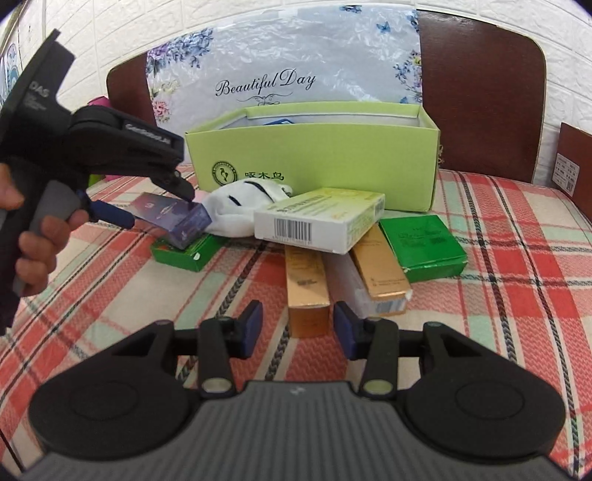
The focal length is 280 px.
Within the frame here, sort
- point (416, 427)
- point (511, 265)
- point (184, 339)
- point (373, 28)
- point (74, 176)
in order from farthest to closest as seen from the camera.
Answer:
point (373, 28) → point (511, 265) → point (74, 176) → point (184, 339) → point (416, 427)

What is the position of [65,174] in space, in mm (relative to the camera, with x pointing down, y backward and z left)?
(-51, -148, 175)

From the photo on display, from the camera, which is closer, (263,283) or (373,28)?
(263,283)

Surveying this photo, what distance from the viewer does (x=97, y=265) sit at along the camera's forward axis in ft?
0.81

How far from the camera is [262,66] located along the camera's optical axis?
14.21 inches

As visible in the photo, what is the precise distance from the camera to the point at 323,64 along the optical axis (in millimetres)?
337

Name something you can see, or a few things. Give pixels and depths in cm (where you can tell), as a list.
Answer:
- white-and-yellow carton (322, 220): 16.2 cm
- brown box (575, 163)
- white glove (244, 200): 23.6 cm
- floral board (281, 63): 35.1 cm
- gold box (307, 292): 15.9 cm

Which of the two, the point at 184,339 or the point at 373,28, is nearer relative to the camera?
the point at 184,339

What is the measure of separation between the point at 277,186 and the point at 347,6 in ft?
0.96

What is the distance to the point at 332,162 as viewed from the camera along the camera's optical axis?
260 mm

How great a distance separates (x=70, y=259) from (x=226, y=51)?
384 millimetres

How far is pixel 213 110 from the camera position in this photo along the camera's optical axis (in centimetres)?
42.6

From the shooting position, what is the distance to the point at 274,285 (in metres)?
0.20

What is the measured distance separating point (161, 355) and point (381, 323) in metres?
0.07

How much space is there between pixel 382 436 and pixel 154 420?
0.04 m

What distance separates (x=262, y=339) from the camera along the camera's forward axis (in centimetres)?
16.7

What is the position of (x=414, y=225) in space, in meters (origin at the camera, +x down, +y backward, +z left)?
(-0.014, -0.223, -0.101)

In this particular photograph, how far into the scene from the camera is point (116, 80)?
44.0cm
